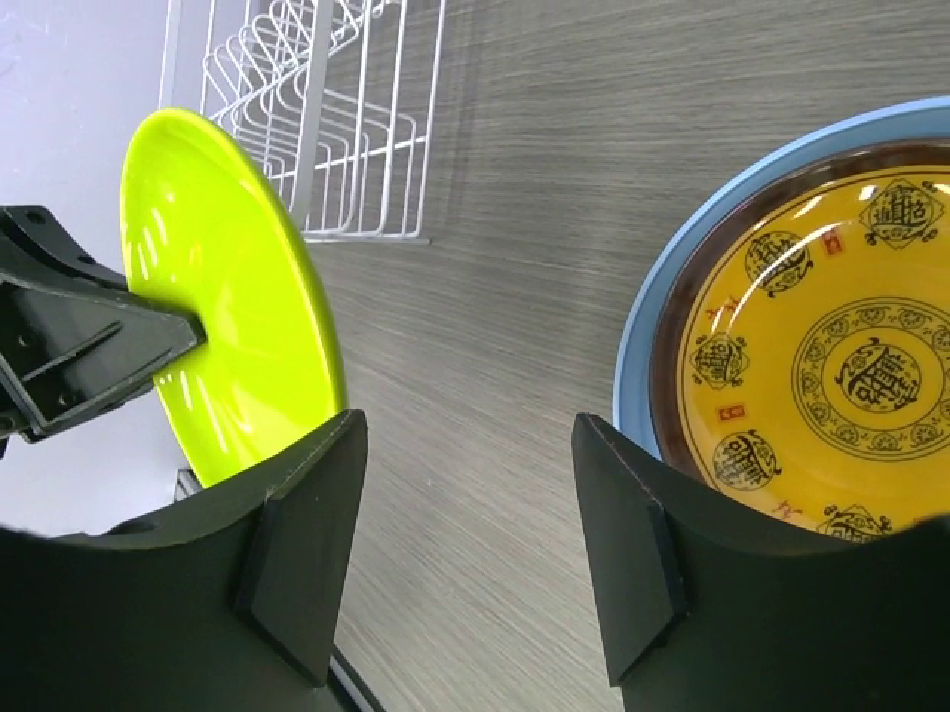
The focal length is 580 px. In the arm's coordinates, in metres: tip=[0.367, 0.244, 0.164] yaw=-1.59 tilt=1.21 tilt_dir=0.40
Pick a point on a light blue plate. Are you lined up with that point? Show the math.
Light blue plate: pixel (915, 119)
Spot straight below the gripper: (694, 432)
Offset right in the image: about 0.082 m
Offset up in the image: about 0.096 m
Image right, in the arm's axes = (cos(yaw), sin(yaw)) = (cos(-1.59), sin(-1.59)) = (-0.019, -1.000)
Image up, in the arm's axes = (-sin(yaw), cos(yaw)) = (1.000, -0.019)
Move = offset right * image right + offset up * image up = 0.082 * (-0.019, -1.000) + 0.096 * (1.000, -0.019) = (0.094, -0.084) m
Goal = tip + move = (0.367, 0.244) + (0.094, -0.084) = (0.461, 0.160) m
Length of the move = sqrt(0.094^2 + (-0.084)^2) = 0.126 m
Lined up (within 0.02 m)? 0.126 >= 0.02, so no
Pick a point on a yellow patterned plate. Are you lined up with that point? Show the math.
Yellow patterned plate: pixel (799, 370)
Spot straight below the gripper: (694, 432)
Offset right in the image: about 0.039 m
Offset up in the image: about 0.022 m
Image right, in the arm's axes = (cos(yaw), sin(yaw)) = (cos(-1.59), sin(-1.59)) = (-0.019, -1.000)
Image up, in the arm's axes = (-sin(yaw), cos(yaw)) = (1.000, -0.019)
Move = offset right * image right + offset up * image up = 0.039 * (-0.019, -1.000) + 0.022 * (1.000, -0.019) = (0.021, -0.039) m
Goal = tip + move = (0.367, 0.244) + (0.021, -0.039) = (0.388, 0.205) m
Length of the move = sqrt(0.021^2 + (-0.039)^2) = 0.044 m
Lined up (within 0.02 m)? 0.044 >= 0.02, so no
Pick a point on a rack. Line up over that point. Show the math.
Rack: pixel (312, 88)
Spot straight below the gripper: (694, 432)
Offset right in the image: about -0.160 m
Offset up in the image: about 0.185 m
Image right, in the arm's axes = (cos(yaw), sin(yaw)) = (cos(-1.59), sin(-1.59)) = (-0.019, -1.000)
Image up, in the arm's axes = (-sin(yaw), cos(yaw)) = (1.000, -0.019)
Move = offset right * image right + offset up * image up = -0.160 * (-0.019, -1.000) + 0.185 * (1.000, -0.019) = (0.188, 0.156) m
Goal = tip + move = (0.367, 0.244) + (0.188, 0.156) = (0.555, 0.400) m
Length of the move = sqrt(0.188^2 + 0.156^2) = 0.244 m
Lined up before the move (within 0.02 m)? 0.244 >= 0.02, so no
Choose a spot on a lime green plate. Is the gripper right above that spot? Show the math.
Lime green plate: pixel (213, 245)
Spot straight below the gripper: (694, 432)
Offset right in the image: about -0.101 m
Offset up in the image: about 0.066 m
Image right, in the arm's axes = (cos(yaw), sin(yaw)) = (cos(-1.59), sin(-1.59)) = (-0.019, -1.000)
Image up, in the arm's axes = (-sin(yaw), cos(yaw)) = (1.000, -0.019)
Move = offset right * image right + offset up * image up = -0.101 * (-0.019, -1.000) + 0.066 * (1.000, -0.019) = (0.068, 0.100) m
Goal = tip + move = (0.367, 0.244) + (0.068, 0.100) = (0.435, 0.344) m
Length of the move = sqrt(0.068^2 + 0.100^2) = 0.121 m
Lined up (within 0.02 m)? 0.121 >= 0.02, so no
